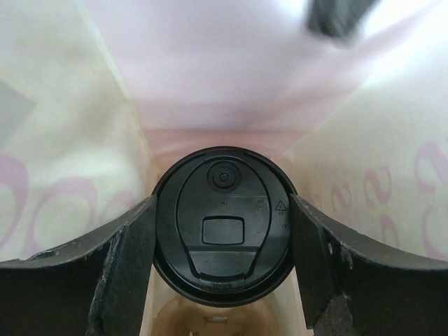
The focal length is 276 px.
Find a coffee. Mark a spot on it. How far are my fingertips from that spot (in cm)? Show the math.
Where the fingertips would meet: at (225, 203), depth ≈ 14.9 cm
Coffee: at (222, 228), depth ≈ 14.1 cm
Ahead = object depth - fingertip depth = 14.1 - 14.9 = -0.8 cm
Right of the fingertips ≈ -0.1 cm
Down from the fingertips ≈ 1.2 cm
Total distance = √(ahead² + right² + down²) = √((-0.8)² + (-0.1)² + 1.2²) = 1.4 cm
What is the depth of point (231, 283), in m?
0.135
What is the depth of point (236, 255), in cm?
13.7
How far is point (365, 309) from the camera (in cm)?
6.8
